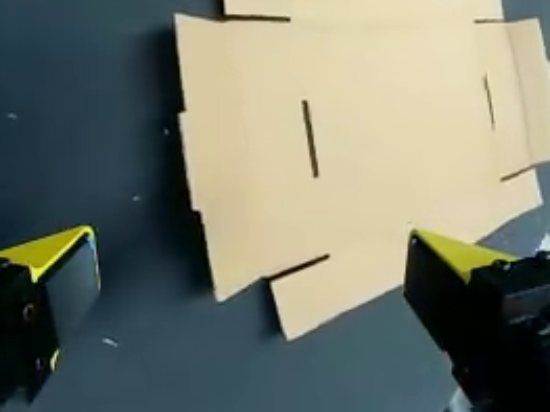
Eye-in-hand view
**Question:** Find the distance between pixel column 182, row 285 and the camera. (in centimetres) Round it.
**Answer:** Roughly 22 cm.

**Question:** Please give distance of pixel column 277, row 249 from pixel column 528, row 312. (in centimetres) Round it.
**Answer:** Straight line: 17 cm.

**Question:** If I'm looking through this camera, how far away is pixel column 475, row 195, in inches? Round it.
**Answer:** 13 in, roughly.

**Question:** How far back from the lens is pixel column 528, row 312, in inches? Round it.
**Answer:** Its depth is about 3 in.

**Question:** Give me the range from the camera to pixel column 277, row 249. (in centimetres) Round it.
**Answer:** Close to 24 cm.

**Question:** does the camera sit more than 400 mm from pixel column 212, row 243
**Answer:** No.

